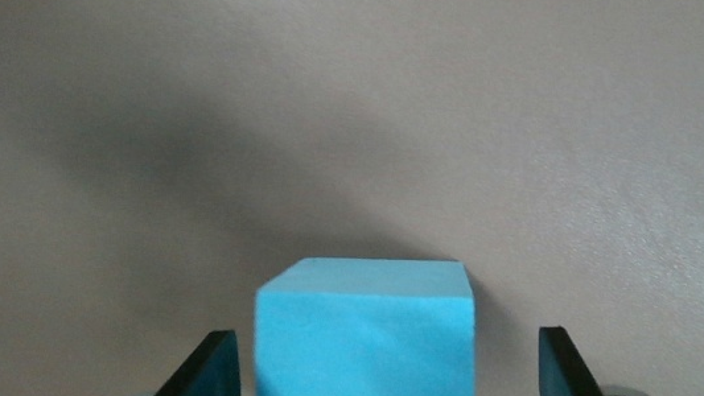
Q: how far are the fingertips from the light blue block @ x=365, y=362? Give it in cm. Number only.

3.1

